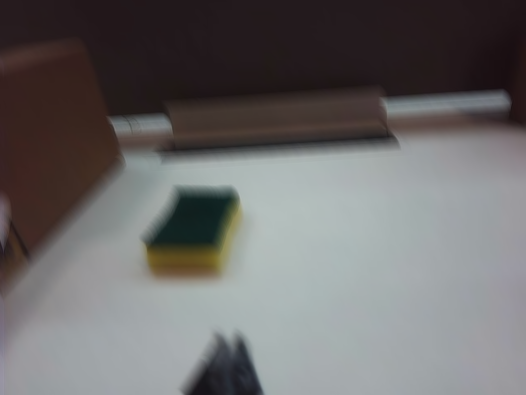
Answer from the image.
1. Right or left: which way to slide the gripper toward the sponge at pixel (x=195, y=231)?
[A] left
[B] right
A
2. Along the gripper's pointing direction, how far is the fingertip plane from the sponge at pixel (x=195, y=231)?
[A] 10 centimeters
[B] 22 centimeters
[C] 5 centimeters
B
